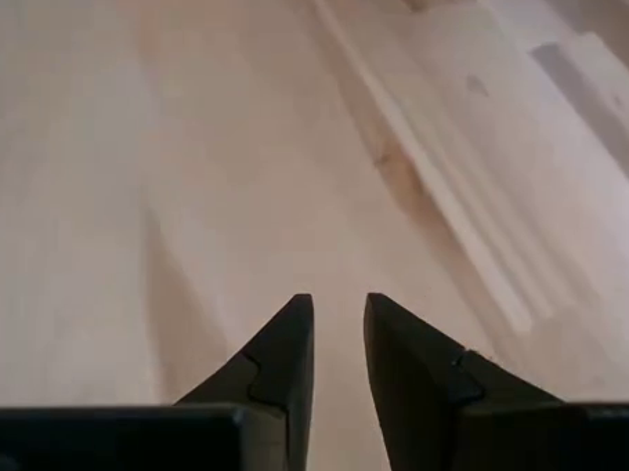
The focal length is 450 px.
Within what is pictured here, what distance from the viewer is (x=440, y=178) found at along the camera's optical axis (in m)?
0.181

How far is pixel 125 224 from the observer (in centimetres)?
15.6

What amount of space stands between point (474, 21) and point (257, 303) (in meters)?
0.175

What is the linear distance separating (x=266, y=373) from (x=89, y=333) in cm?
10.0

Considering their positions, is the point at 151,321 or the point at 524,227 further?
the point at 524,227

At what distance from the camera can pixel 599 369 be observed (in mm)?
159

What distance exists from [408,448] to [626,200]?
0.170m

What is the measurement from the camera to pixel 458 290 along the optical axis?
0.163m

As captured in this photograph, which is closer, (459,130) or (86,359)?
(86,359)

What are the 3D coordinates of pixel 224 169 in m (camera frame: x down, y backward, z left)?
(-0.025, -0.170, 0.034)

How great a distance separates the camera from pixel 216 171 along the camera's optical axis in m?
0.169

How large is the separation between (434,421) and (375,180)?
0.124m

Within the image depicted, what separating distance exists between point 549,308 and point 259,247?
10.8 cm

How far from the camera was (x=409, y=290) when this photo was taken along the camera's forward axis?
0.161m

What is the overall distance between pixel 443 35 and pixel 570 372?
0.157 m

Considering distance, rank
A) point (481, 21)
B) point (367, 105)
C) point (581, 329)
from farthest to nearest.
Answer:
point (481, 21) > point (367, 105) > point (581, 329)

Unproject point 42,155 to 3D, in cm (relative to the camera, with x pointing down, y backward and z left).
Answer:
(-3.0, -16.2, 10.1)

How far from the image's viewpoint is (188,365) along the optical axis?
0.141 meters

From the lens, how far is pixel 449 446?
0.060 metres

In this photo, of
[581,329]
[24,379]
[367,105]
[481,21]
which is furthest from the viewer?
[481,21]

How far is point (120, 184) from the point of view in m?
0.162

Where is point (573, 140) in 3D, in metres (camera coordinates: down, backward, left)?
(-0.042, -0.199, -0.114)

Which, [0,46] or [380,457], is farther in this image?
[0,46]
